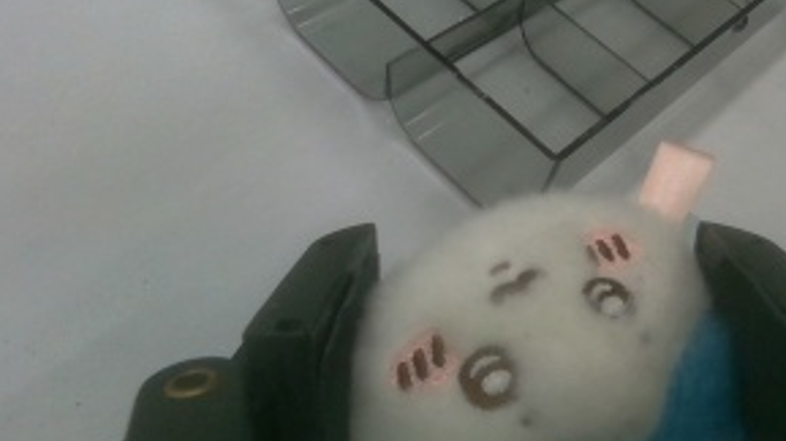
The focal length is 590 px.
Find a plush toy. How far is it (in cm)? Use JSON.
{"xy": [545, 415], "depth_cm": 7.3}
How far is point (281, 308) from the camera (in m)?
0.075
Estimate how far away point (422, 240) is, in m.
0.176
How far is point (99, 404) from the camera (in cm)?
14.1
